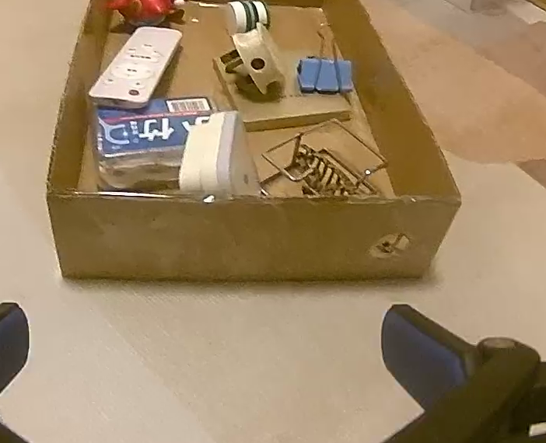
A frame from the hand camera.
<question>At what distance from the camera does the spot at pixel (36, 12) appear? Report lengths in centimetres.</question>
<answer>49.5 cm</answer>
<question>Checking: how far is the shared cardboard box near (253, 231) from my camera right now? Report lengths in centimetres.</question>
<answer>28.8 cm</answer>
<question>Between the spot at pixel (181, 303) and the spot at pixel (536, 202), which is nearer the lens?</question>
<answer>the spot at pixel (181, 303)</answer>
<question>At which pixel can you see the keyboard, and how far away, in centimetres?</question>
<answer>no keyboard in this image</answer>
